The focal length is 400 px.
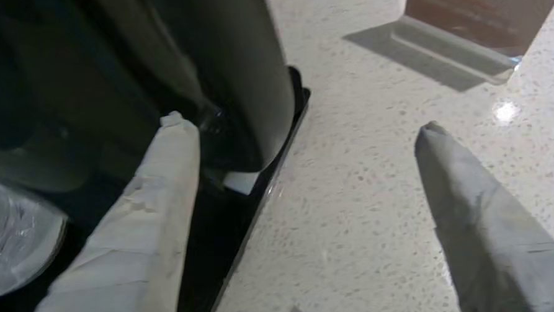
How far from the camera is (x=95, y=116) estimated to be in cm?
15.6

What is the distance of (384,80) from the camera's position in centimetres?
30.0

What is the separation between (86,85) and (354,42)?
0.755 ft

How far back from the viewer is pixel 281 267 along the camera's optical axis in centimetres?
24.9

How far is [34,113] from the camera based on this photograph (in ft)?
0.489

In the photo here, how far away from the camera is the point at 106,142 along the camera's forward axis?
168mm

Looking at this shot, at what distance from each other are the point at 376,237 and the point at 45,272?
0.223m

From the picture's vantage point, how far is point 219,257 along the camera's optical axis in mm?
260

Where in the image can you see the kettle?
[125, 32]

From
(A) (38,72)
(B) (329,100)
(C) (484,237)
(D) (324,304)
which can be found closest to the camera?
(C) (484,237)

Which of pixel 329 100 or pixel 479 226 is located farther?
pixel 329 100

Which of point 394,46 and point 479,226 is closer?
point 479,226

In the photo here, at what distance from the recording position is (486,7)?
0.269m

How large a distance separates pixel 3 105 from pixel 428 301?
0.232m

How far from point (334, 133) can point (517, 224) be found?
0.685 feet

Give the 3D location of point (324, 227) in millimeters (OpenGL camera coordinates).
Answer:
(31, -47, -257)

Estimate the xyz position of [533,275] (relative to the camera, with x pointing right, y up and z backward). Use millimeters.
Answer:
(45, -21, -69)

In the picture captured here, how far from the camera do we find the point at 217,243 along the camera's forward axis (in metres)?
0.265
